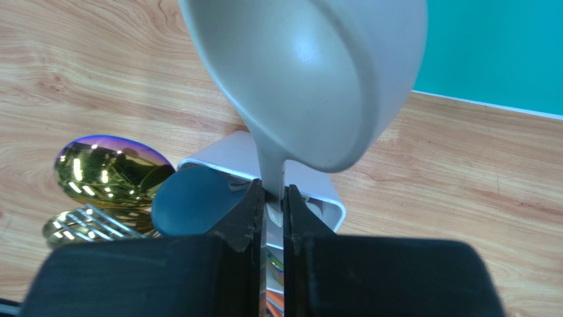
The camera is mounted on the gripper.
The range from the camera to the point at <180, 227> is 13.6 centimetres.
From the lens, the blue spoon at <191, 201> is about 14.2 centimetres away.
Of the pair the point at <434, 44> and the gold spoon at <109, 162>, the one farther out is the point at <434, 44>.
